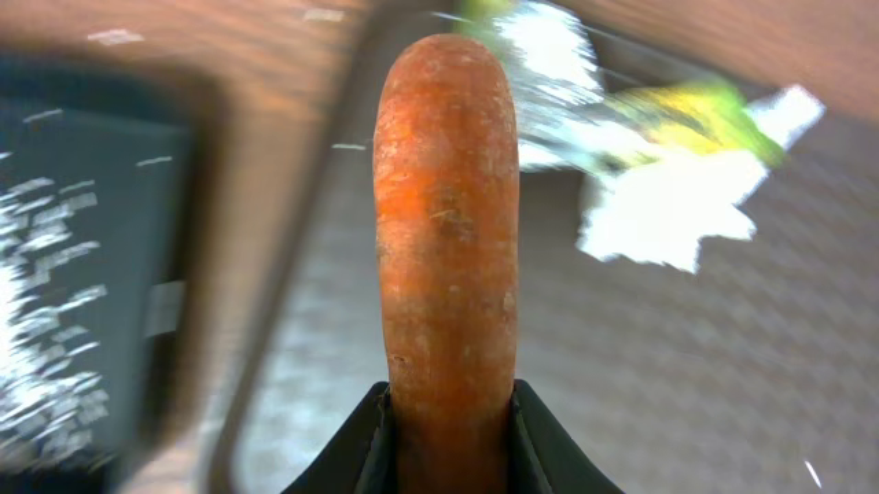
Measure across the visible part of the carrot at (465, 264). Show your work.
Real size: about 2.6 cm
Endpoints: (378, 264), (517, 264)
Size in pixels = 517 - 378 = 139 px
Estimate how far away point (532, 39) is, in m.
0.217
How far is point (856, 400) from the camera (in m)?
0.241
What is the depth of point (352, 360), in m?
0.218
